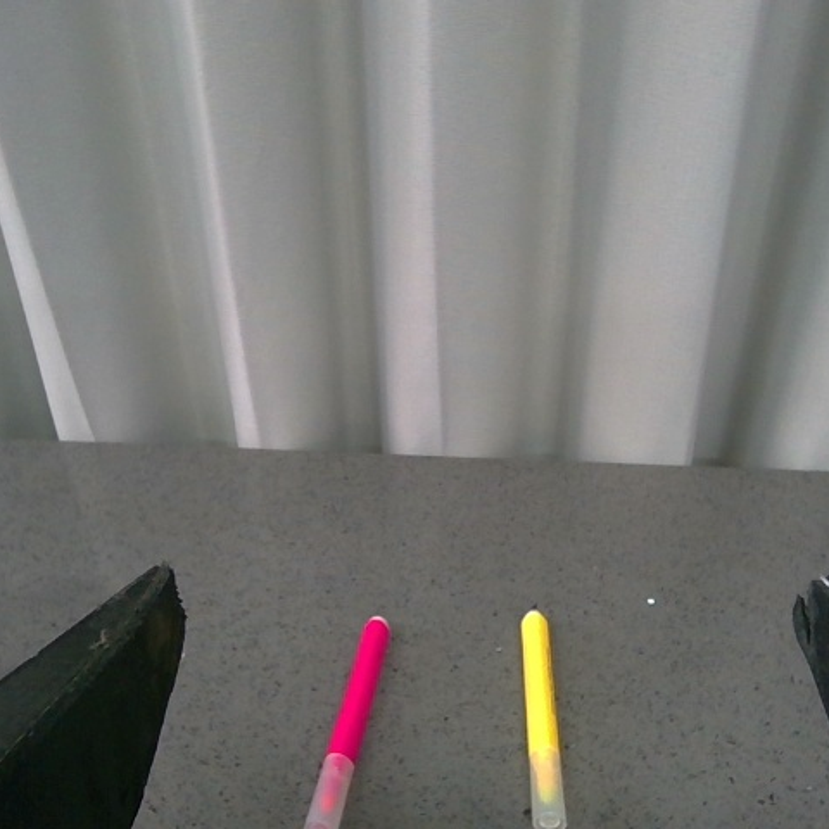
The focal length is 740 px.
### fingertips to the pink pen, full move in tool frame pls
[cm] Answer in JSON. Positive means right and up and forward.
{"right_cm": -4.5, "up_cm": -25.4, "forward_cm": 17.3}

